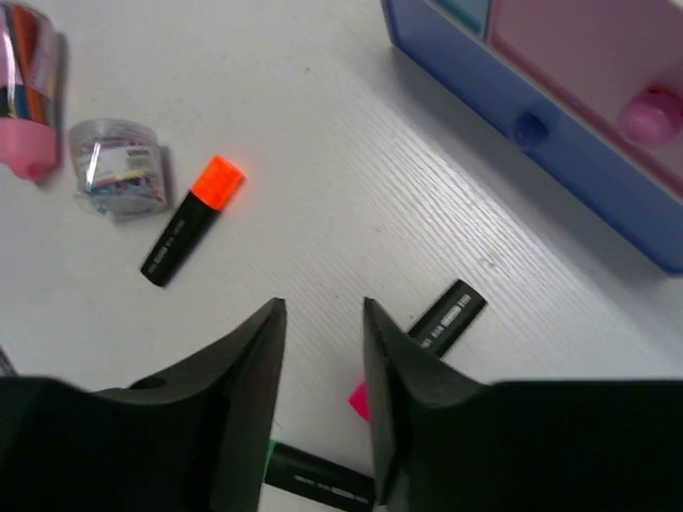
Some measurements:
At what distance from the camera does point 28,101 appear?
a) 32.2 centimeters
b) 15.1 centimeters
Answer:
a
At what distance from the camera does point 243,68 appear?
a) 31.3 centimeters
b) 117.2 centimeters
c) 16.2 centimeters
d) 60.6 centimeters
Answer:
a
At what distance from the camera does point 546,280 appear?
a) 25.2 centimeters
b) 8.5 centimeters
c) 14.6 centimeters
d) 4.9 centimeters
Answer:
a
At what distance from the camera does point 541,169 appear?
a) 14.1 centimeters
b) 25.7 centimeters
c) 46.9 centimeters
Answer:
b
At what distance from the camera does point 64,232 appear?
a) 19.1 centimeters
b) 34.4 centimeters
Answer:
b
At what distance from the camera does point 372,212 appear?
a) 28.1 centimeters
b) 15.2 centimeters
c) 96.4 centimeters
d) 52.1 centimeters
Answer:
a
